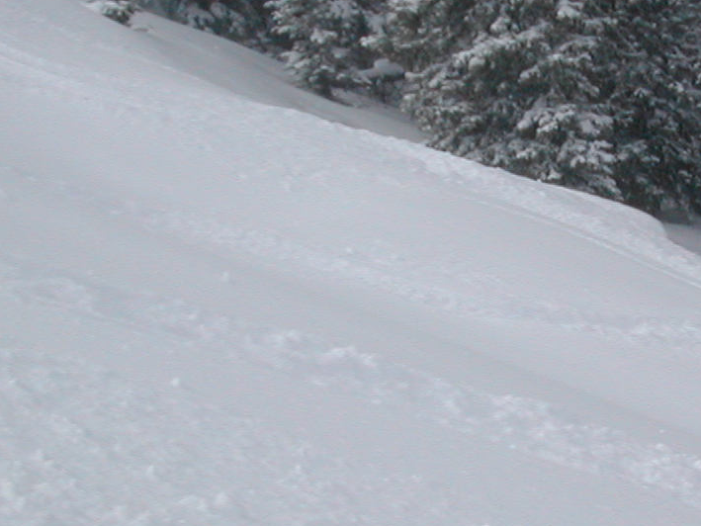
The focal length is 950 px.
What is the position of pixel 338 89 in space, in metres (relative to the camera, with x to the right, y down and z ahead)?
(-0.24, -4.08, 22.60)

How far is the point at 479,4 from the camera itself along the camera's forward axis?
641 inches

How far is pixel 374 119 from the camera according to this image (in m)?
21.5

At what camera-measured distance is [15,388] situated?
5046 millimetres

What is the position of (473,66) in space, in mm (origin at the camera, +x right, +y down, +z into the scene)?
(2046, -3284, 15739)

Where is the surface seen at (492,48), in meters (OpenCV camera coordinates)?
(2.34, -3.53, 15.45)

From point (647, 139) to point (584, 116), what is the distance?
11.9 ft

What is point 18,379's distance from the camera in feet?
16.9

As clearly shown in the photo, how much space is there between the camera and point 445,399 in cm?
630

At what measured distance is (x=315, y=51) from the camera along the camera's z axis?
21.6 metres

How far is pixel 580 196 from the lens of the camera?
523 inches

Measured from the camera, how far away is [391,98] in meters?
25.2

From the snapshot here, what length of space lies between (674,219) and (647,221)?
7.02 metres

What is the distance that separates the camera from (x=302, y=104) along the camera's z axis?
2025cm
